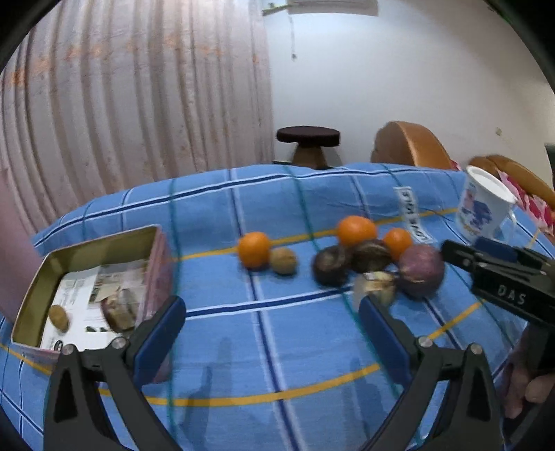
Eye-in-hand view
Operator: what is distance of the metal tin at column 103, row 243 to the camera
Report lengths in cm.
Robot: Approximately 19 cm.
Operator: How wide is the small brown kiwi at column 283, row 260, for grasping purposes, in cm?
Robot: Approximately 3 cm.
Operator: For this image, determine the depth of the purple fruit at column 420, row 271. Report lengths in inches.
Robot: Approximately 6 in.
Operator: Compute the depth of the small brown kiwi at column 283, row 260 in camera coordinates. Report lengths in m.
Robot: Approximately 0.20 m.
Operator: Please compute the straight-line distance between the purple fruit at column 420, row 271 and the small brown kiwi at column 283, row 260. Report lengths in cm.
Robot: Approximately 13 cm.
